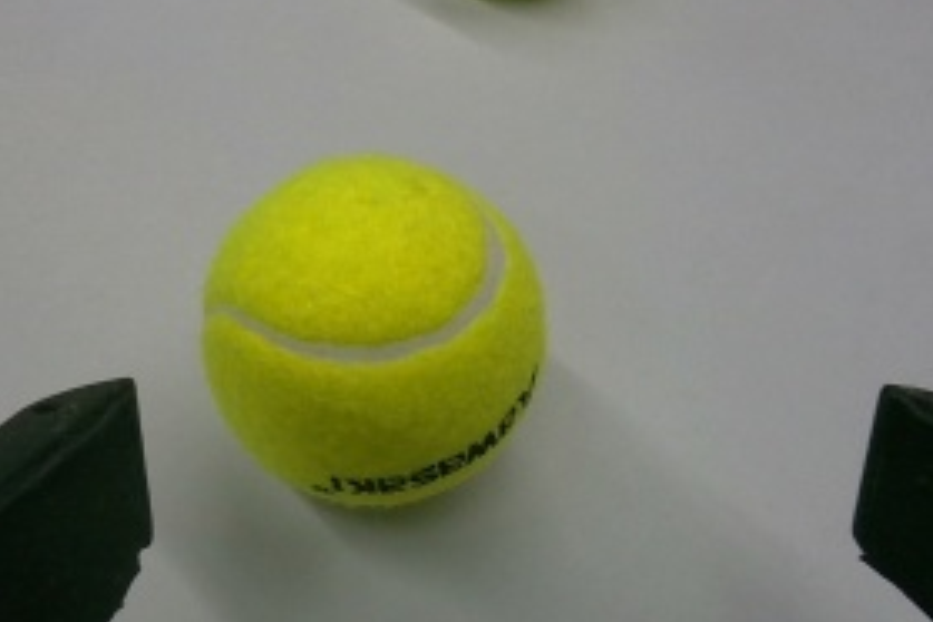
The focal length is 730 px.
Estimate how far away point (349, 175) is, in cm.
12.2
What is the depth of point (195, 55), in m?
0.259
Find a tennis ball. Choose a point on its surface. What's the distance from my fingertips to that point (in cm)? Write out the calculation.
Where the fingertips would meet: pixel (493, 416), depth ≈ 11.2 cm
Tennis ball: pixel (376, 322), depth ≈ 11.1 cm
Forward = object depth - fingertip depth = 11.1 - 11.2 = -0.1 cm
Right of the fingertips ≈ -1.8 cm
Down from the fingertips ≈ -1.4 cm
Distance = sqrt(forward^2 + right^2 + down^2) = sqrt((-0.1)^2 + (-1.8)^2 + (-1.4)^2) = 2.3 cm
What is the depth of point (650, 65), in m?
0.276
